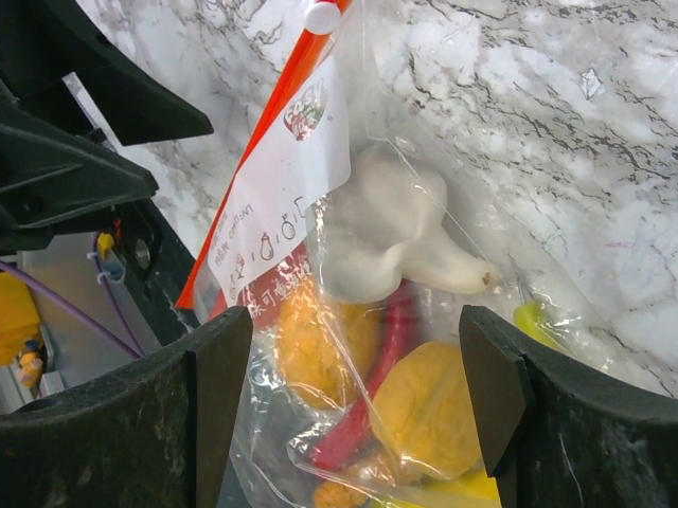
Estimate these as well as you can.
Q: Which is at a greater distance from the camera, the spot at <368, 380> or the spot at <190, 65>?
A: The spot at <190, 65>
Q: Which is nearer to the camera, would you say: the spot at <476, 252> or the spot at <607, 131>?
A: The spot at <607, 131>
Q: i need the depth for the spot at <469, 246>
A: 22.6 cm
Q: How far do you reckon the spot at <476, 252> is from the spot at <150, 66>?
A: 35.4 cm
